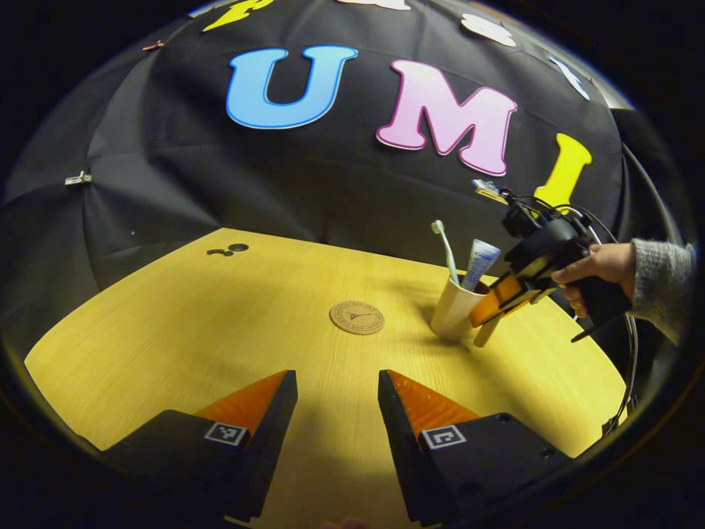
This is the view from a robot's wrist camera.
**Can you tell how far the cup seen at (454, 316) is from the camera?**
The camera is 337 millimeters from the cup seen at (454, 316).

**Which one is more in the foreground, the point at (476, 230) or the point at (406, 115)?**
Should be the point at (406, 115).

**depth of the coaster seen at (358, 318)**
It's about 380 millimeters away.

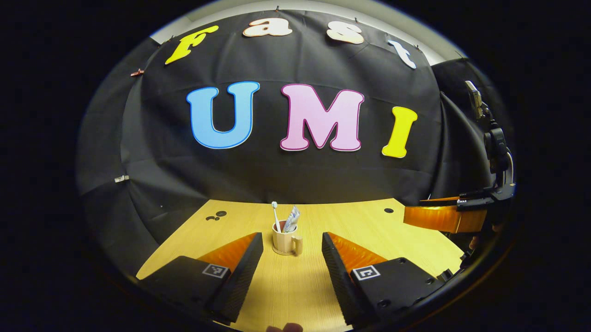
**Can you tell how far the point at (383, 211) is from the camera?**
The camera is 658 millimeters from the point at (383, 211).

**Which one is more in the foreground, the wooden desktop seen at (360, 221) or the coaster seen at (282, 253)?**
Should be the coaster.

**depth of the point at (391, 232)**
It's about 484 millimeters away.

